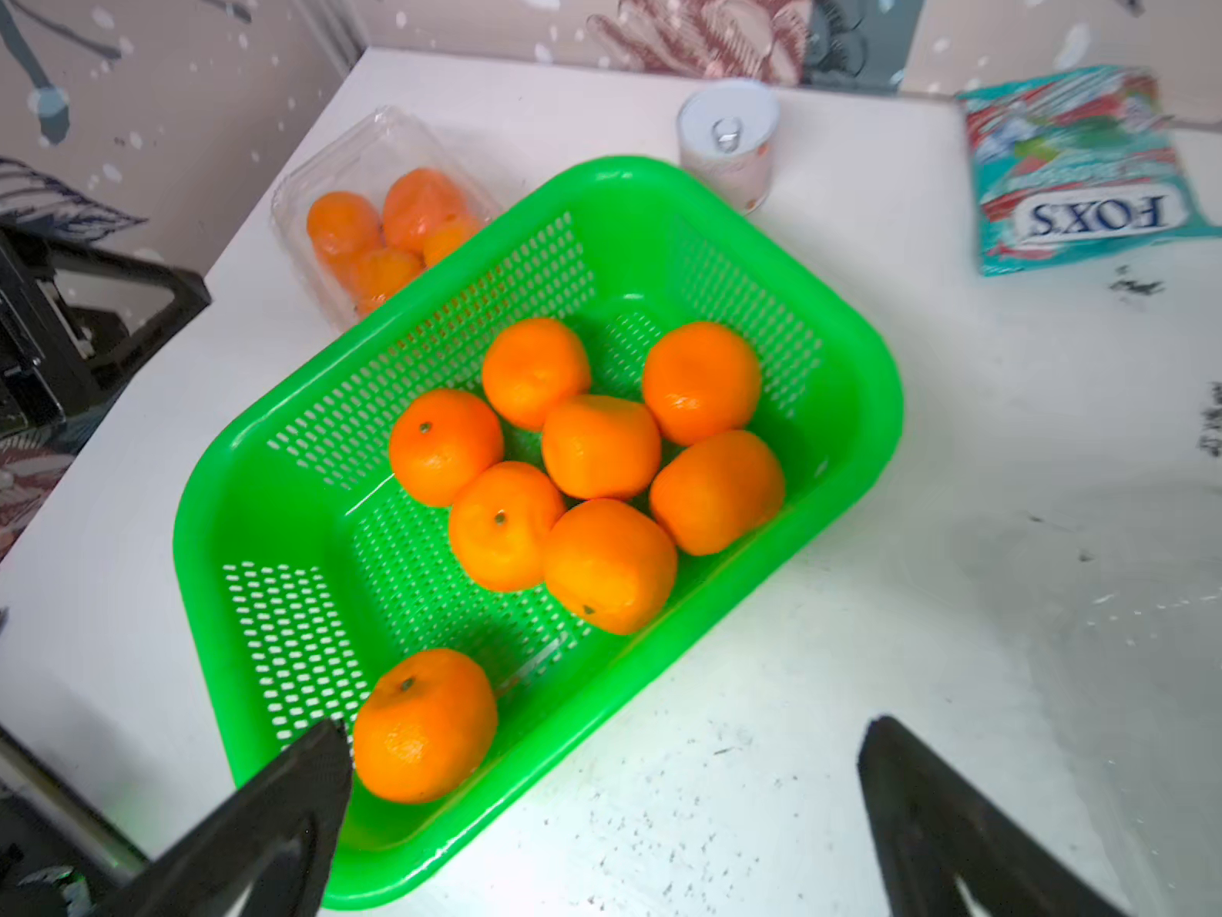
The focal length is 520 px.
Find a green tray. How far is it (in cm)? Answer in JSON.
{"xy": [188, 512], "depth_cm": 31.2}
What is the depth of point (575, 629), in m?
0.334
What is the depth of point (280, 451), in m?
0.348
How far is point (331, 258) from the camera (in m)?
0.418
